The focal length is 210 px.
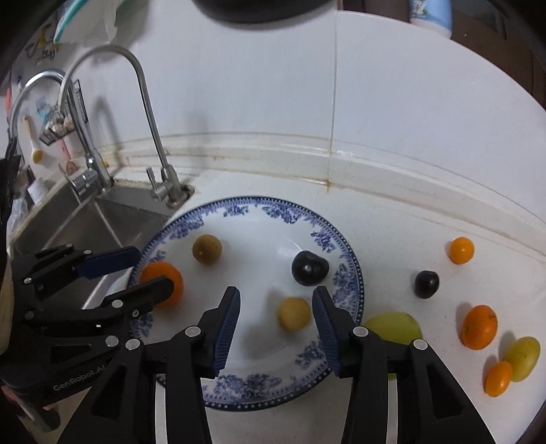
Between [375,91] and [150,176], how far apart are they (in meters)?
0.31

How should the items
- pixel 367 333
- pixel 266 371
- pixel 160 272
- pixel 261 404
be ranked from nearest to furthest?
pixel 367 333 → pixel 261 404 → pixel 266 371 → pixel 160 272

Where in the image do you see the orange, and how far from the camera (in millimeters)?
(162, 269), 155 millimeters

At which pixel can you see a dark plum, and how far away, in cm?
[310,268], 16.4 cm

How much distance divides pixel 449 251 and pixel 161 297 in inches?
11.41

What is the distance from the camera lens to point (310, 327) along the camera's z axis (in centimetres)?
14.5

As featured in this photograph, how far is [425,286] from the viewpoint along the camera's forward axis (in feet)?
0.48

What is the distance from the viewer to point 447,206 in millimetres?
230

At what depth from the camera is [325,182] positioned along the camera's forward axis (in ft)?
0.95

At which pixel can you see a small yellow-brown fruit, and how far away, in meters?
(293, 313), 0.138 meters

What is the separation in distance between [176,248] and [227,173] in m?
0.17

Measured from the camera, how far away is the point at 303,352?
130 mm

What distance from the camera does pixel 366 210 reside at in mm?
248

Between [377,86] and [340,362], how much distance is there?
0.27 m

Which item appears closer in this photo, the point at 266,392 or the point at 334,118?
the point at 266,392

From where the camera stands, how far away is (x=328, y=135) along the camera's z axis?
0.25 m

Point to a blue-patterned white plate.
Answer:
[345,273]

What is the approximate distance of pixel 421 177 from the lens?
0.751 feet

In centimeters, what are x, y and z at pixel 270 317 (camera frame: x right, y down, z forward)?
(-0.5, 6.4, 15.6)

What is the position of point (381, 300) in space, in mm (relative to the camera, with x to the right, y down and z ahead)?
(93, 57, 163)

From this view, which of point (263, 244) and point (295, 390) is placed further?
point (263, 244)

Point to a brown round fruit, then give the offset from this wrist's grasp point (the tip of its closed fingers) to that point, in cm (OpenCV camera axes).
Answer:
(206, 249), offset (-6.4, -2.3, 5.5)
